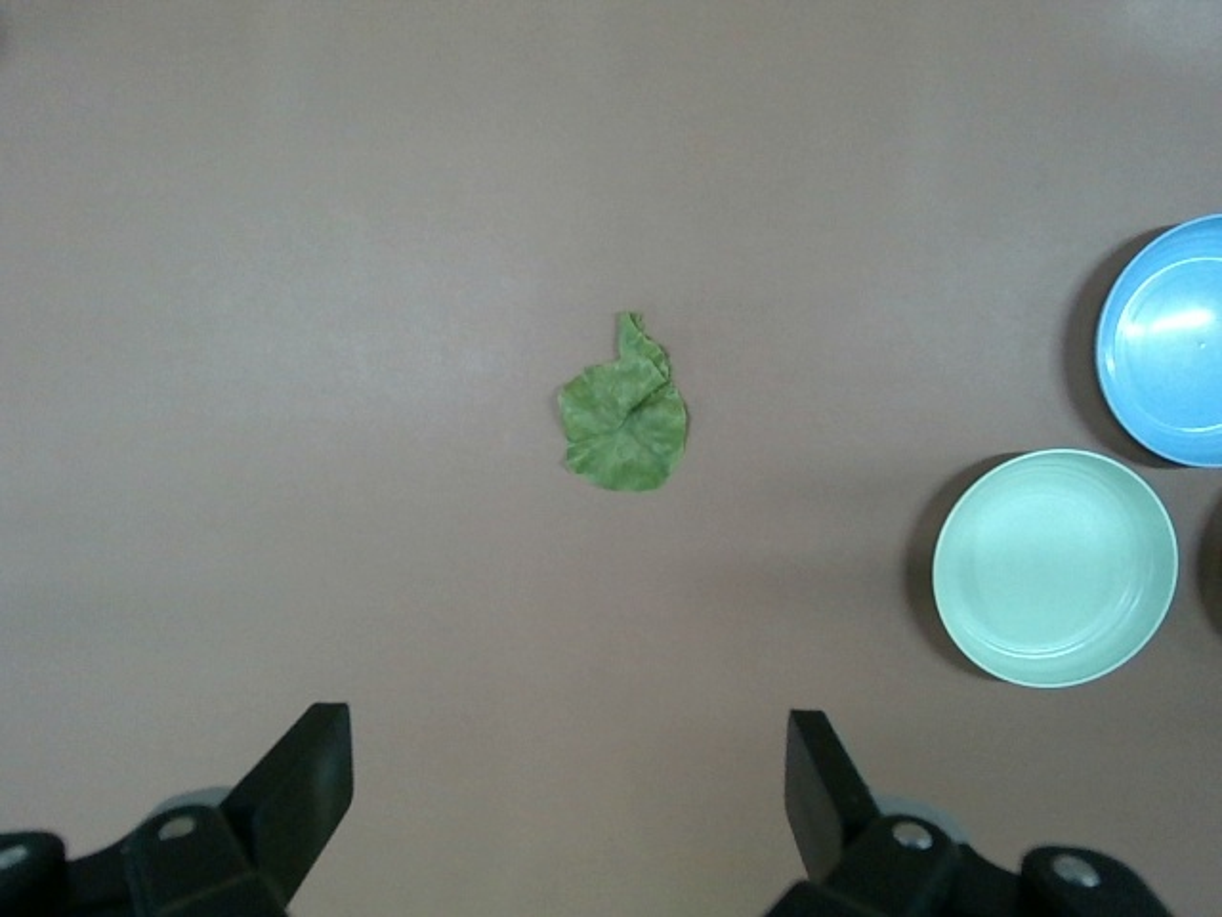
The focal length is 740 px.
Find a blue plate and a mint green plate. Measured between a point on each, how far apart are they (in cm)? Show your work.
Blue plate: at (1159, 323), depth ≈ 59.7 cm
Mint green plate: at (1054, 554), depth ≈ 61.5 cm
Offset across the image ≈ 20.5 cm
Depth offset = 61.5 - 59.7 = 1.8 cm
Straight-line distance = √(offset across the image² + depth offset²) = √(20.5² + 1.8²) = 20.6 cm
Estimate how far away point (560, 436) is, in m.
0.62
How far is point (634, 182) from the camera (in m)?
0.60
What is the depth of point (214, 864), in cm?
9.9
